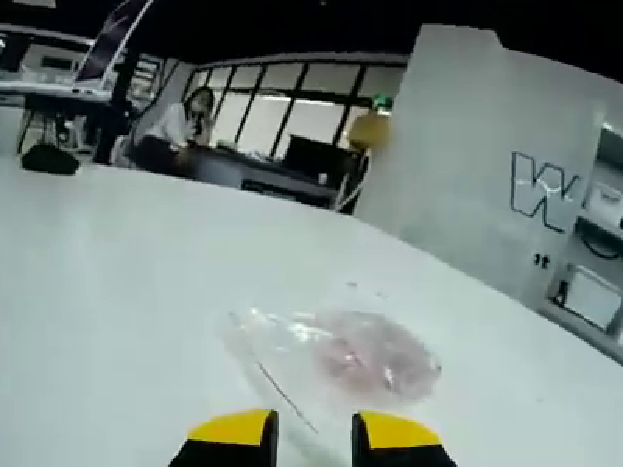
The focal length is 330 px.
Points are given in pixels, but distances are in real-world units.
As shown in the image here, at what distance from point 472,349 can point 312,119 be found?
13.546 feet

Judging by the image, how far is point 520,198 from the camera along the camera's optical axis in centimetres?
211.7

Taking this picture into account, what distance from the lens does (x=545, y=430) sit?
0.170 metres

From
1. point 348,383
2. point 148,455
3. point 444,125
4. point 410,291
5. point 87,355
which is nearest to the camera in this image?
point 148,455

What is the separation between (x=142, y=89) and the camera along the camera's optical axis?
4.297 meters

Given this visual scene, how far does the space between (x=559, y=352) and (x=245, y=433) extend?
1.761ft

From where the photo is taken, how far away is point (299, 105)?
4.224 m

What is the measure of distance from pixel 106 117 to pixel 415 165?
2.448 metres

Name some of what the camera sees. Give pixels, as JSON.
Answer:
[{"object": "white table", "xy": [21, 341]}]

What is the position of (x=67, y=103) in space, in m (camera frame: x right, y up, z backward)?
(-0.396, 0.227, -0.404)

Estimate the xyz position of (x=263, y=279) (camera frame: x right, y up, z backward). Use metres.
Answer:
(-0.041, -0.040, -0.284)

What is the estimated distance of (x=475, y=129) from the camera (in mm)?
2328

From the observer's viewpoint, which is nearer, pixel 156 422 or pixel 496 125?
pixel 156 422

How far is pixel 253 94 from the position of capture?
185.57 inches

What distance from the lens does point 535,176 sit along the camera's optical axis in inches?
80.75

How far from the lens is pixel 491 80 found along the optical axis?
223.9 cm

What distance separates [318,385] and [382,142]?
103.38 inches

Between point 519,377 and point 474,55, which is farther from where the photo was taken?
point 474,55
